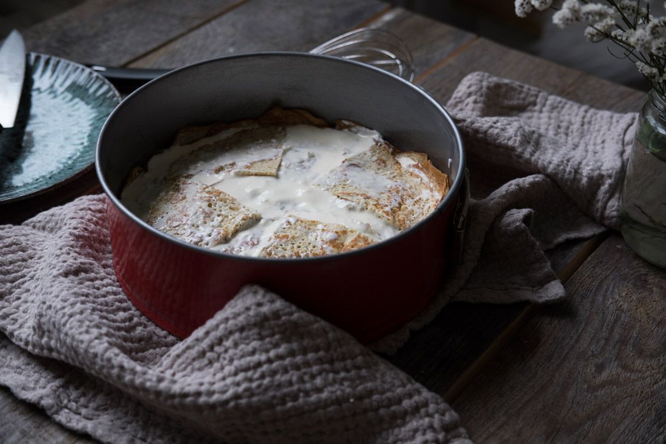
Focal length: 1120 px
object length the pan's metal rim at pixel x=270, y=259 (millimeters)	221
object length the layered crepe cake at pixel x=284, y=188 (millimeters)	221
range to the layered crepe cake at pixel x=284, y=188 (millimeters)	760
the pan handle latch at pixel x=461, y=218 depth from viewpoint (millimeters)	705
